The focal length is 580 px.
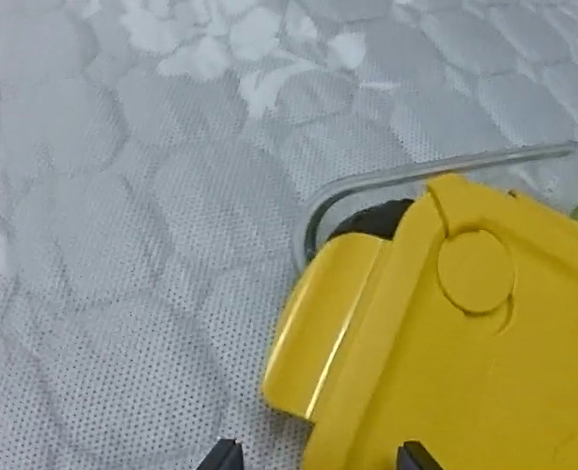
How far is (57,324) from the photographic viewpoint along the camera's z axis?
0.768ft

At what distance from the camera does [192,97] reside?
1.034 ft

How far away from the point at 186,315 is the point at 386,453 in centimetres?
11.7

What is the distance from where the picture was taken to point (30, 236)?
254 millimetres

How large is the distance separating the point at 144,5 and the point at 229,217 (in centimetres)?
17.5

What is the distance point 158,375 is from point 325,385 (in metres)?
0.091

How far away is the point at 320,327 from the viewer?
0.568ft

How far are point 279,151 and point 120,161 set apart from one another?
3.22 inches

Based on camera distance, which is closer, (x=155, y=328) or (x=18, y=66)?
(x=155, y=328)

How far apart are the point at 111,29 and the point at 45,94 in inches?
2.59

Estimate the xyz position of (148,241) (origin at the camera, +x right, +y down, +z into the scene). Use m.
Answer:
(-0.064, 0.002, 0.263)

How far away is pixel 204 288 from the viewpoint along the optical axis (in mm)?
255

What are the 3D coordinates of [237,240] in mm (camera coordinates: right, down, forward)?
(-24, 2, 271)

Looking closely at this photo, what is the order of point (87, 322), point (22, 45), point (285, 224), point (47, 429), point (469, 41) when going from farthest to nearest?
point (469, 41) > point (22, 45) > point (285, 224) > point (87, 322) > point (47, 429)

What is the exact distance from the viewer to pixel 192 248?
0.265m

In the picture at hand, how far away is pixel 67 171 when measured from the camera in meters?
0.276

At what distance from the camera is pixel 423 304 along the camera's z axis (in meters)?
0.176

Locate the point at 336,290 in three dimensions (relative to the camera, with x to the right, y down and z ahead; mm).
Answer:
(14, 17, 176)

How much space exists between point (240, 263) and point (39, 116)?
0.141 meters

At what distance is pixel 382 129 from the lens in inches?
12.82

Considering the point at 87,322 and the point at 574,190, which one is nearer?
the point at 87,322

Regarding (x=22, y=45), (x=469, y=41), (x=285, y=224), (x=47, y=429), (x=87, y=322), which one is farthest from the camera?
(x=469, y=41)
